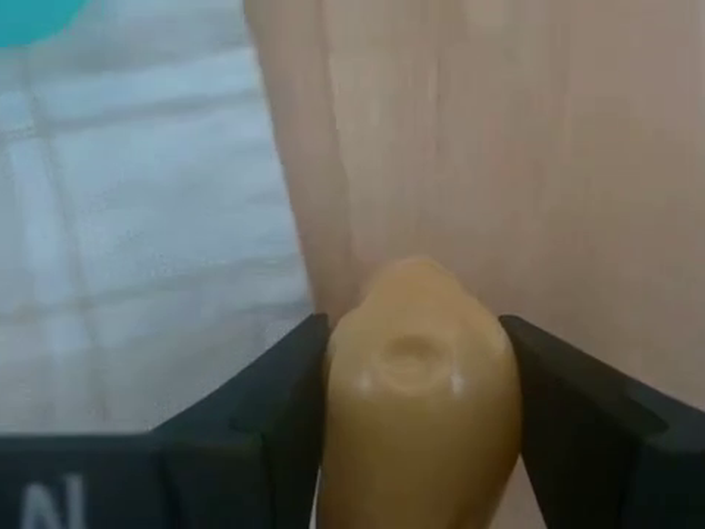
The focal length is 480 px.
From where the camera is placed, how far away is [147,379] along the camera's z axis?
110 millimetres

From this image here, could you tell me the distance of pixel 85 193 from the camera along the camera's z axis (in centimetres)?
10.7

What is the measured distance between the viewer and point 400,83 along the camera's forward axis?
0.114 metres

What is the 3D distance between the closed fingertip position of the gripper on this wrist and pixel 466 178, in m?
0.043

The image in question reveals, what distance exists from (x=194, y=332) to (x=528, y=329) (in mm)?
73

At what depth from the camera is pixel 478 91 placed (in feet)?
0.379

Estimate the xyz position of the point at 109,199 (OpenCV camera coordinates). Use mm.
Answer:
(-55, -15, 107)

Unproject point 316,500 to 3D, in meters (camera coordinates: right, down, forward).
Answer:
(-0.007, 0.043, 0.088)

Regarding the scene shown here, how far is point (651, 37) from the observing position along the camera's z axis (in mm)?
118

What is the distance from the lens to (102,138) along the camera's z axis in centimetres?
10.6

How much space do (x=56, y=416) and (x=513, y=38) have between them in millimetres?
140

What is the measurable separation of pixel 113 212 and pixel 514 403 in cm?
9.3

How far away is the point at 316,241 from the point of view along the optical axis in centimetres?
11.4

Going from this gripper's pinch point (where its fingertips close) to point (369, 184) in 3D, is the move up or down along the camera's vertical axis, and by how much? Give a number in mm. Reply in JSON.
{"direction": "up", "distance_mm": 38}

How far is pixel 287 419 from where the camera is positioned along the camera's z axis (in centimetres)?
6.8

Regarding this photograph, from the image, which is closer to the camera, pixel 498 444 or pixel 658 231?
pixel 498 444

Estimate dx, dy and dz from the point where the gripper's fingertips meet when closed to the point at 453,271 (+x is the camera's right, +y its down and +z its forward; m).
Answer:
(0.013, -0.017, 0.007)

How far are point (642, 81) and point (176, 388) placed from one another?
5.37 inches

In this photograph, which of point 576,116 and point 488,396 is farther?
point 576,116

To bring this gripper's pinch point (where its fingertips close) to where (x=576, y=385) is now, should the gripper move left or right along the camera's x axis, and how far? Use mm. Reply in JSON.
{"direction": "right", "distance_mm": 21}

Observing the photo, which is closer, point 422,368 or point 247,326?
point 422,368

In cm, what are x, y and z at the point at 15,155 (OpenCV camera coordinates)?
(-7.5, -2.4, 10.5)

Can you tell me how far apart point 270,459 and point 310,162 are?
0.071 m

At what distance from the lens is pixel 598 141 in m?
0.118

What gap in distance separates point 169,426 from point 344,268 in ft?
0.200
